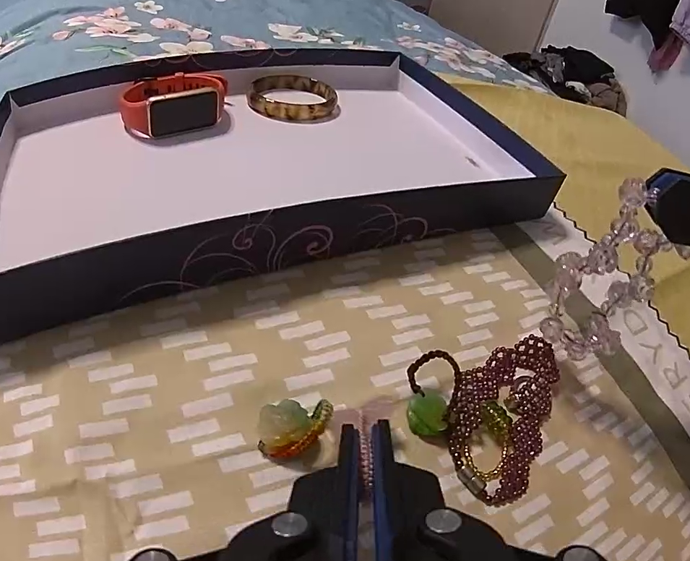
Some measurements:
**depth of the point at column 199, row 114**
about 0.238 m

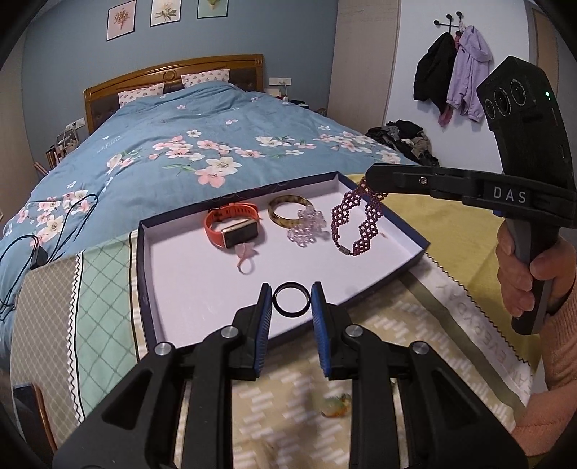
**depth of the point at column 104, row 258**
about 0.210 m

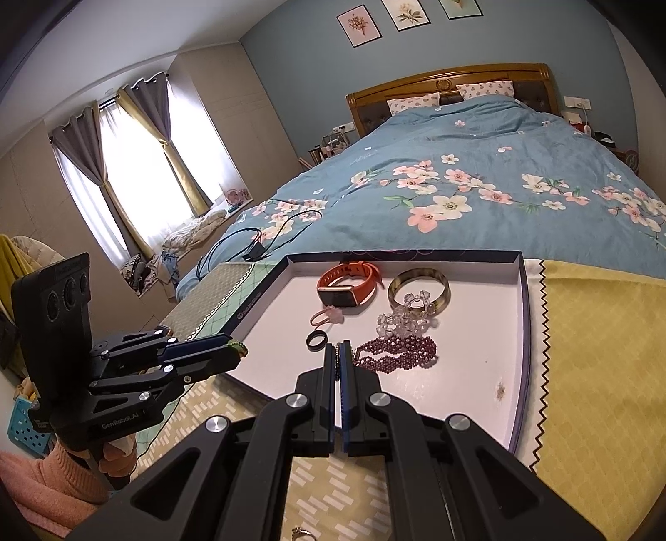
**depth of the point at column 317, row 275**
about 0.347 m

